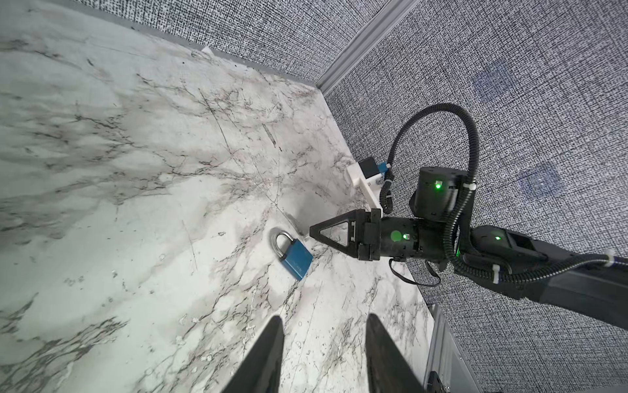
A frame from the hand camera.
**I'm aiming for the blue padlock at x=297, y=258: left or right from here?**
left

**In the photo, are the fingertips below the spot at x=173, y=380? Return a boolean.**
False

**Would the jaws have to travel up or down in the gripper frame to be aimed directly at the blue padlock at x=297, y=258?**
Down

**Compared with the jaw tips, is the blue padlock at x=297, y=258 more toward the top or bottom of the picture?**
Top

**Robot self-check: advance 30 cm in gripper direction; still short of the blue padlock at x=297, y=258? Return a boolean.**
False

